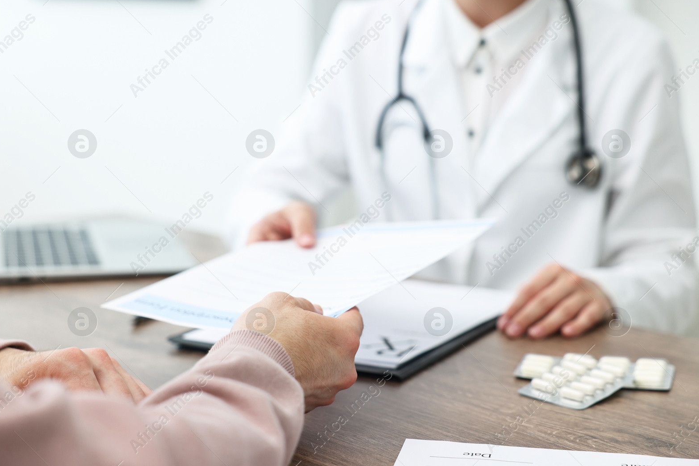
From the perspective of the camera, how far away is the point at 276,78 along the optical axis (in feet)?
8.58

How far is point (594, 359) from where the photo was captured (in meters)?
0.68

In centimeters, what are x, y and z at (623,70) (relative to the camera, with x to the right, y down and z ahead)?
(58, -34, 119)

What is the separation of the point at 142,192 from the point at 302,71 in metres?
0.94

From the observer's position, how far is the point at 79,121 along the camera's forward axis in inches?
97.8

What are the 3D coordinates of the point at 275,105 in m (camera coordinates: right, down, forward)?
(-0.35, -0.60, 2.66)

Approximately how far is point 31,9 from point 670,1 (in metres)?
2.53

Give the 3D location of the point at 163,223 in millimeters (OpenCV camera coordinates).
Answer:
(-495, -26, 1510)

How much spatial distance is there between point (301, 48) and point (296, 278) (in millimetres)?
2043

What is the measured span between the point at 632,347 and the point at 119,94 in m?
2.38

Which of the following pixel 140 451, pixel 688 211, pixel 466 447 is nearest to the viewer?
pixel 140 451

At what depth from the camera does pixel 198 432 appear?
337 millimetres

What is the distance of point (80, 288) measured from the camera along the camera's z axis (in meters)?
0.93

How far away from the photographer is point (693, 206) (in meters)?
1.16

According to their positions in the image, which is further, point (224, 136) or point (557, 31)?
point (224, 136)

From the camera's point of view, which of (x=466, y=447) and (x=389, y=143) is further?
(x=389, y=143)

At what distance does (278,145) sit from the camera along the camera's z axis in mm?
1407

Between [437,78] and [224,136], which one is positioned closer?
[437,78]

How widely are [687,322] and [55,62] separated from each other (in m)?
2.49

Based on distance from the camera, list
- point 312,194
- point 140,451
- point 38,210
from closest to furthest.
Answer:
1. point 140,451
2. point 312,194
3. point 38,210

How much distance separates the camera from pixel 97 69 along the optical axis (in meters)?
2.47

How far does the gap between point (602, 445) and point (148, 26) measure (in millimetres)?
2561

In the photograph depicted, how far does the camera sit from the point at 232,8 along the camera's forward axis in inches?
99.9
